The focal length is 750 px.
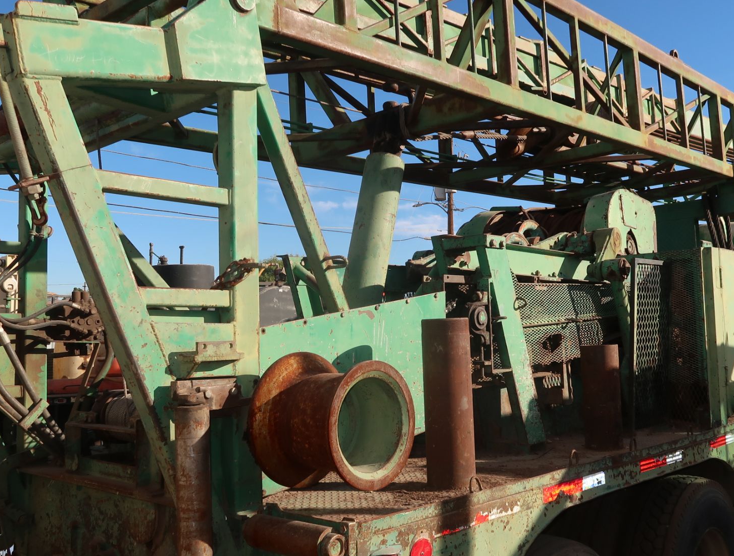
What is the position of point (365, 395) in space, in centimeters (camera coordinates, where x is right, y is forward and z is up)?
(0, 313, -49)

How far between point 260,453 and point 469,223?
4.14 metres

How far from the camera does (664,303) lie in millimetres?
5040

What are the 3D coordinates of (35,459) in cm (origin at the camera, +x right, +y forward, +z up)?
(-171, 390, -94)

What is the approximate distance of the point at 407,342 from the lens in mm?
3572

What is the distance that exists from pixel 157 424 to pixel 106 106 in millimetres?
1715

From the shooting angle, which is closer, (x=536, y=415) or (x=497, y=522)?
(x=497, y=522)

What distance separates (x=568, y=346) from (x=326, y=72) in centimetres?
273

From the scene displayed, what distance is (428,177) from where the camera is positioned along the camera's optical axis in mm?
6966

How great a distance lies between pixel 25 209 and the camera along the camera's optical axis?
4.29 metres

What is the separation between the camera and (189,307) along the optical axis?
2899 millimetres

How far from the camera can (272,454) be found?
272 cm

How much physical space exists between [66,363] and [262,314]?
140 inches

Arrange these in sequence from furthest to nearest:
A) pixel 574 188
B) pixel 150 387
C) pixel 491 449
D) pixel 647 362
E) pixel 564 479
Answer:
pixel 574 188 → pixel 647 362 → pixel 491 449 → pixel 564 479 → pixel 150 387

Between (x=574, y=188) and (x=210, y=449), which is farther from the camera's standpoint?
(x=574, y=188)

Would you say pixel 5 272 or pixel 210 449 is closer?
pixel 210 449

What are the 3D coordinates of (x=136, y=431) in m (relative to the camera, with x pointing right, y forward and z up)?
(-0.95, 3.13, -0.63)

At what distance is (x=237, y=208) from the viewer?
2.94 m

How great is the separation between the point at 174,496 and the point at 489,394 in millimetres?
2076

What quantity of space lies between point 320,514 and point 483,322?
4.97 ft

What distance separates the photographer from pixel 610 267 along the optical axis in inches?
192

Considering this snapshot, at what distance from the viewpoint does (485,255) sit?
4.08m

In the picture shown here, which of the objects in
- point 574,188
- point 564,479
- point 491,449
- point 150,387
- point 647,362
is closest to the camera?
point 150,387
